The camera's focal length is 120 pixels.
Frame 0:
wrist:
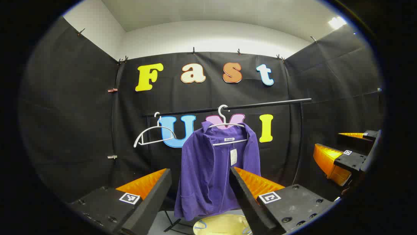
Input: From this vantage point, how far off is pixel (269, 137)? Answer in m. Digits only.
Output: 1.087
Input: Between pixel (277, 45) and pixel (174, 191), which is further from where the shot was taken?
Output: pixel (277, 45)
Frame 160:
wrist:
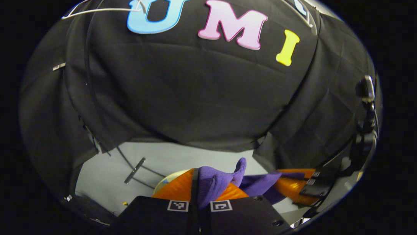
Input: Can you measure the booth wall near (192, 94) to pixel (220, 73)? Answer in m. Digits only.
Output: 0.211
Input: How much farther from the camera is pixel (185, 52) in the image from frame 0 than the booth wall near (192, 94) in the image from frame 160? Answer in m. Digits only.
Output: 0.424
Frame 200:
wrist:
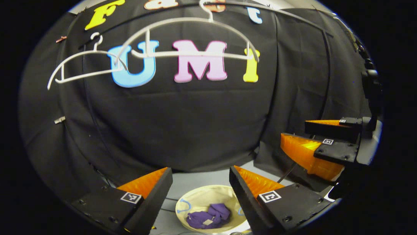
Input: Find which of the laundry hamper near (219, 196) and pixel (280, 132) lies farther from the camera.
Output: pixel (280, 132)
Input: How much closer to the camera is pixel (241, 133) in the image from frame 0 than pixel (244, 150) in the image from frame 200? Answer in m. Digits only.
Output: 0.529
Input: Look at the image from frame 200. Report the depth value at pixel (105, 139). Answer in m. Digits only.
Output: 0.664
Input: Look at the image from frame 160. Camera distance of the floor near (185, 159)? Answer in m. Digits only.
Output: 0.894
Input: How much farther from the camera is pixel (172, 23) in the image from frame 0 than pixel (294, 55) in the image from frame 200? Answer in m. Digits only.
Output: 0.710
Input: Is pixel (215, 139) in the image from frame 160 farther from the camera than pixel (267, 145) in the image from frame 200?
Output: no
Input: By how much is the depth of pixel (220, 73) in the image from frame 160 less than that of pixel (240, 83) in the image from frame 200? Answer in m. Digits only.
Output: 0.227
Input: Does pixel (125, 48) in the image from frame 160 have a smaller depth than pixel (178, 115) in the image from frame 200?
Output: yes
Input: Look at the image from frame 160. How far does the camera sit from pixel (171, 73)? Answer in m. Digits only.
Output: 0.577
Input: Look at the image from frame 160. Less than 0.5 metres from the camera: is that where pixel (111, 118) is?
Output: no
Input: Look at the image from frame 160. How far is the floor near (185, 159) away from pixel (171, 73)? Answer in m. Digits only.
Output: 0.711
